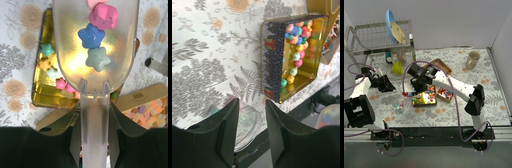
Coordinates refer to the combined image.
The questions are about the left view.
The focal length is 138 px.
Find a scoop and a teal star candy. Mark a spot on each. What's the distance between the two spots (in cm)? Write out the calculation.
Scoop: pixel (96, 80), depth ~ 10.3 cm
Teal star candy: pixel (97, 59), depth ~ 9.5 cm
Offset across the image ~ 1.4 cm
Depth offset = 10.3 - 9.5 = 0.8 cm
Total distance = sqrt(offset across the image**2 + depth offset**2) = sqrt(1.4**2 + 0.8**2) = 1.6 cm
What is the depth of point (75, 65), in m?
0.10
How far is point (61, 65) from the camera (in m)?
0.10
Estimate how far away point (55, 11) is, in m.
0.09
